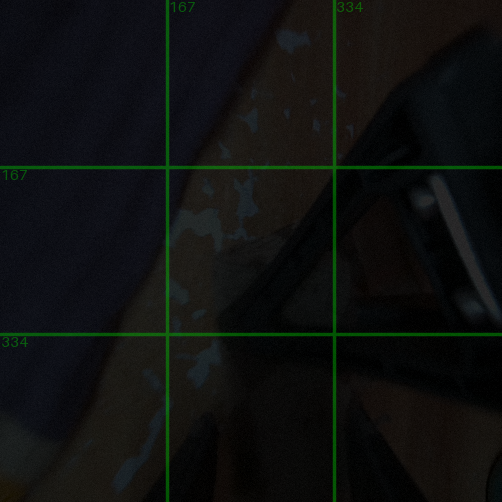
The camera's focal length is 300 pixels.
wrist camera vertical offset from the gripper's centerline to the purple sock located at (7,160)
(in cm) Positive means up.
7.3
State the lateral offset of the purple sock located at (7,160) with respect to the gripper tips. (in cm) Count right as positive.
-7.5
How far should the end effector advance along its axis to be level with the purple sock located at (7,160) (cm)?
2.3
